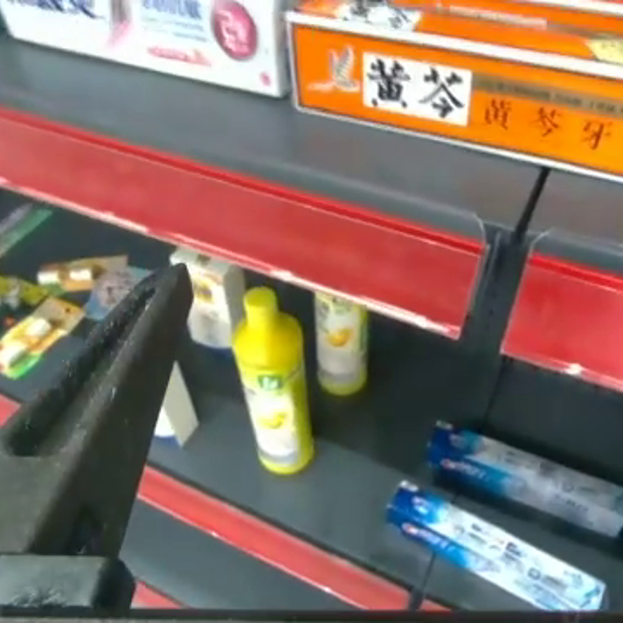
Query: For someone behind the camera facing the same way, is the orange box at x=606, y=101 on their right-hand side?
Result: yes
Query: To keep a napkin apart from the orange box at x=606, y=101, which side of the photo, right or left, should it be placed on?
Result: left
